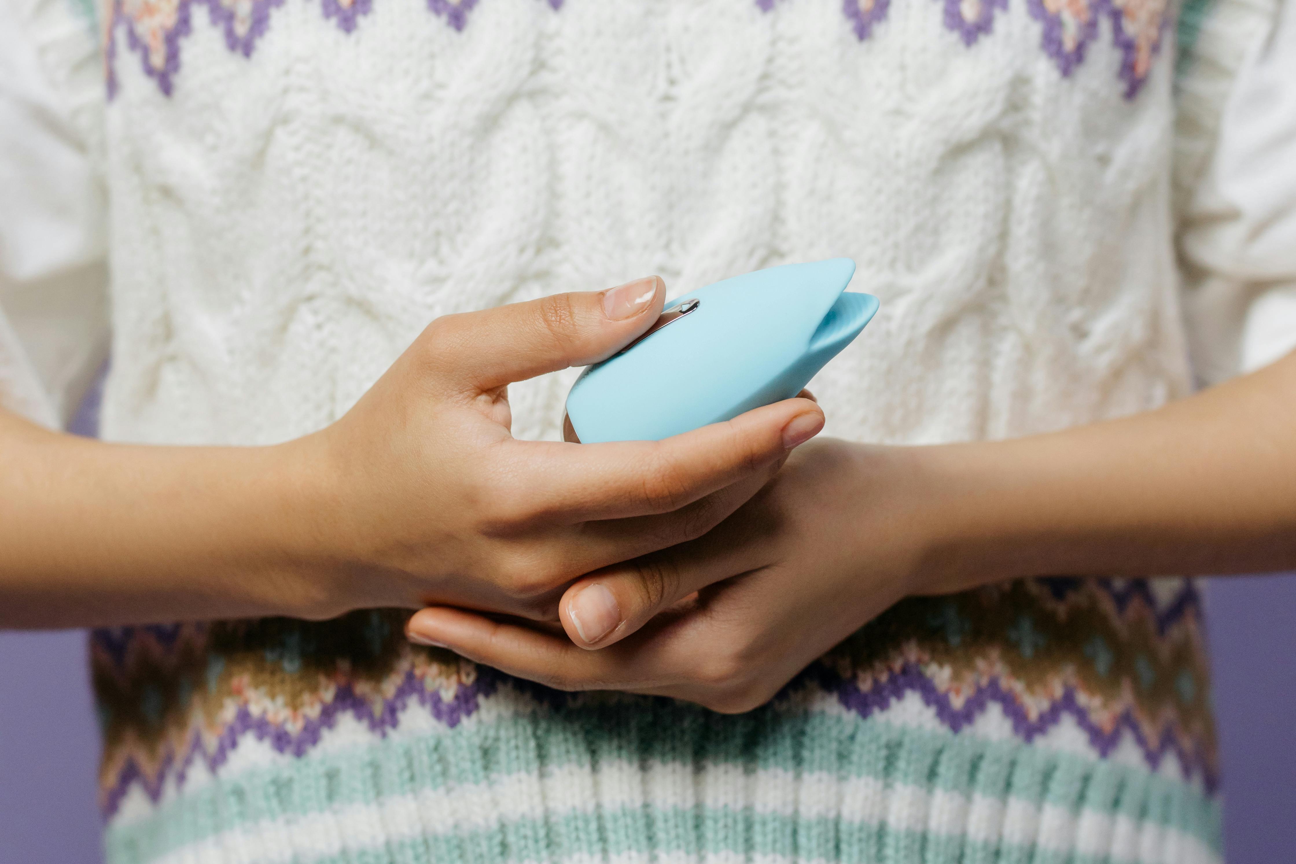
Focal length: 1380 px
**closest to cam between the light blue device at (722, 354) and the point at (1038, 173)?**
light blue device at (722, 354)

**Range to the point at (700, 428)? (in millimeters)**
379

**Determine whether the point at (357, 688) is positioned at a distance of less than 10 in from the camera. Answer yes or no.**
No

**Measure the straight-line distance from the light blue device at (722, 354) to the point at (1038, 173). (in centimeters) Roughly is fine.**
19

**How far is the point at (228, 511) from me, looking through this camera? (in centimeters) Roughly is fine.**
45

